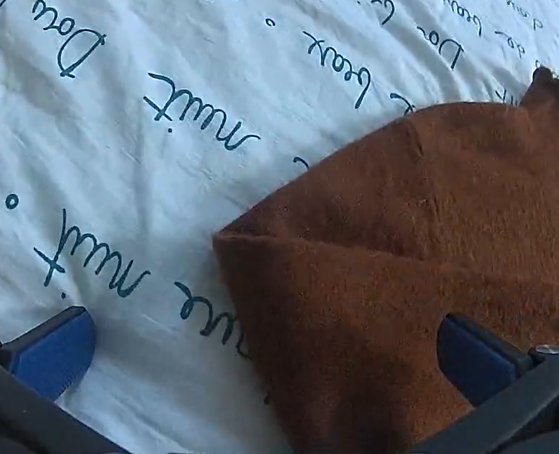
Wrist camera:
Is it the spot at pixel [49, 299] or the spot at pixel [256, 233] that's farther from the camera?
the spot at pixel [256, 233]
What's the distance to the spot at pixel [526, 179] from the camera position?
approx. 23.4 centimeters
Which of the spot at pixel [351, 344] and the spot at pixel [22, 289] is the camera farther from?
the spot at pixel [351, 344]
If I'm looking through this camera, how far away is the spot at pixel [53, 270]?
approx. 14.1 centimeters
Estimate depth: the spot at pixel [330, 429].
approx. 14.1 centimeters
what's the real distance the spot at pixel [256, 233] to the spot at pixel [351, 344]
approx. 4.5 centimeters
